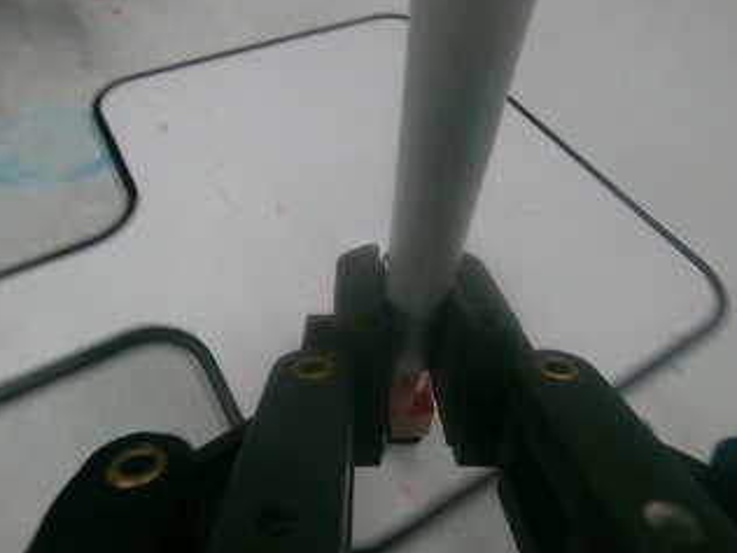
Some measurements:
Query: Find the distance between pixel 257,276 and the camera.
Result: Depth: 6.3 inches.
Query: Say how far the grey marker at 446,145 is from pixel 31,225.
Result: Around 6.4 inches, point to point.
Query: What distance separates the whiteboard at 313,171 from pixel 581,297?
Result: That's roughly 4.1 inches.
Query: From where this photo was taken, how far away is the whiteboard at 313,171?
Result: I'd estimate 7.4 inches.
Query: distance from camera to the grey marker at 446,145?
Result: The depth is 2.4 inches.
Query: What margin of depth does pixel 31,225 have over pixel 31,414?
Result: The gap is 1.5 inches.
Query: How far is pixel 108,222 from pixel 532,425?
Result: Around 6.2 inches.
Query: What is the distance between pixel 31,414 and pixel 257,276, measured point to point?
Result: Around 2.8 inches, point to point.
